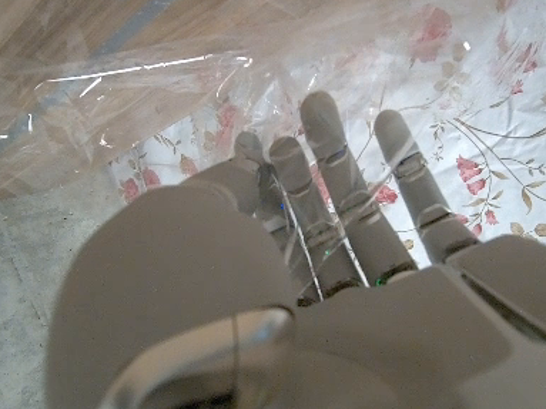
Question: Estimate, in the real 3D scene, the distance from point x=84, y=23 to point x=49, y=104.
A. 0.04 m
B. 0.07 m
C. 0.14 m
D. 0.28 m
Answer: C

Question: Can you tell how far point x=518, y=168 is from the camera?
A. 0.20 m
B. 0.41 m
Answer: B

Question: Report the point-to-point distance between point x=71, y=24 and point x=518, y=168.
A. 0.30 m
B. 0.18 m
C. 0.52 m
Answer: C

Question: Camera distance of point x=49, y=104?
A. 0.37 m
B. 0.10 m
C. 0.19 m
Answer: A

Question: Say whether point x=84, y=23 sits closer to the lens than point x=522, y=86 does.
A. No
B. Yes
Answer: B

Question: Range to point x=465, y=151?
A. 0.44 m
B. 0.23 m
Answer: A

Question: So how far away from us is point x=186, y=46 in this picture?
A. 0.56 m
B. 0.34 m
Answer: B

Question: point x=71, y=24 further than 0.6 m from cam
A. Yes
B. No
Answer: B

